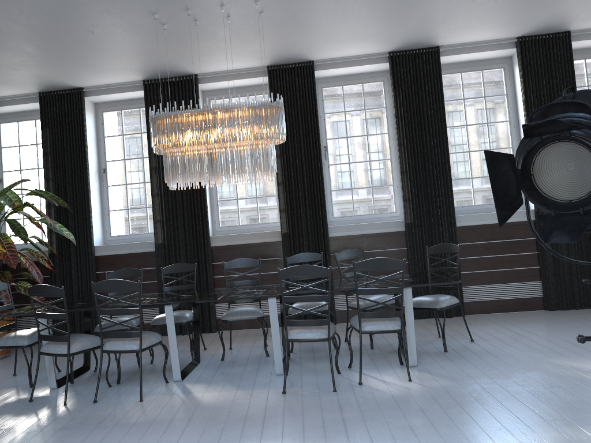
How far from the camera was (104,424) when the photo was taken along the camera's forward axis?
11.5 ft

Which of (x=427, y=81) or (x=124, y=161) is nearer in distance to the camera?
(x=427, y=81)

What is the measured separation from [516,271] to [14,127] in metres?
7.04

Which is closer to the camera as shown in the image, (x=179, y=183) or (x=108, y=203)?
(x=179, y=183)

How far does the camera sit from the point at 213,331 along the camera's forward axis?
6437 millimetres

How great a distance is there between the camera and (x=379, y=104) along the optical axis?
6.78m

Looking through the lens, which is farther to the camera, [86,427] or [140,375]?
[140,375]

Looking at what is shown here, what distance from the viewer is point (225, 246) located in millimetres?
6531

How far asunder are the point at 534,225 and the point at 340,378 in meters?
3.45

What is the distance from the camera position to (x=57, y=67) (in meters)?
5.90

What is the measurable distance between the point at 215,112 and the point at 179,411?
2.47m

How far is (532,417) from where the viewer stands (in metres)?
3.03

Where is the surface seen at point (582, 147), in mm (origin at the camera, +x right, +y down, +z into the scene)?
(764, -141, 1363)

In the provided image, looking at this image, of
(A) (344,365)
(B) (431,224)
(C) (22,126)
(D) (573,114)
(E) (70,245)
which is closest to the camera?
(D) (573,114)

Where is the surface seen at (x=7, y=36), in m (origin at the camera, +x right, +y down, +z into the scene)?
(-2.78, -1.59, 4.95)

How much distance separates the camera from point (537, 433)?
281 cm

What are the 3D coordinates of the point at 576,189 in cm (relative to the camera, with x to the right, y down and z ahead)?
(77, -3, 140)

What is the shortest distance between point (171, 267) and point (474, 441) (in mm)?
3706

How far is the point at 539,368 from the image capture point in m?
3.94

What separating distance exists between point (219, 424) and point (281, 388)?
0.76 m

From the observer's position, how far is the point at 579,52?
652cm

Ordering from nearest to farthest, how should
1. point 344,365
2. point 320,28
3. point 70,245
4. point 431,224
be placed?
point 344,365 → point 320,28 → point 431,224 → point 70,245

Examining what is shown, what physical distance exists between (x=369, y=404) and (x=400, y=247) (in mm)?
3068
